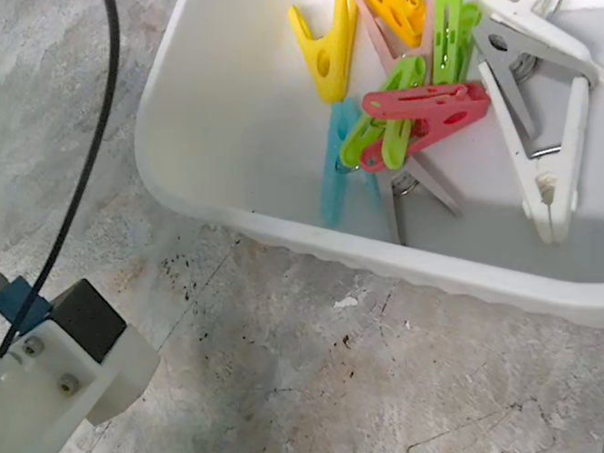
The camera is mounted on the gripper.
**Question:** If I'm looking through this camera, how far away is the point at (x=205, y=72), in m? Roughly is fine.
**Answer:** 0.30 m

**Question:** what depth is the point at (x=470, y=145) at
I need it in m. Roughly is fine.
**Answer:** 0.27 m

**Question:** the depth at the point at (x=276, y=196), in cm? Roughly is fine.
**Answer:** 31 cm

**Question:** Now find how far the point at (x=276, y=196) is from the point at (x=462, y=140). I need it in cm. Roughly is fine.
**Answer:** 9 cm

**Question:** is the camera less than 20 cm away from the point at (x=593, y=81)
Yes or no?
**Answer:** no

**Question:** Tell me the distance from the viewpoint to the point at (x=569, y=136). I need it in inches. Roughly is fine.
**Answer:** 9 in

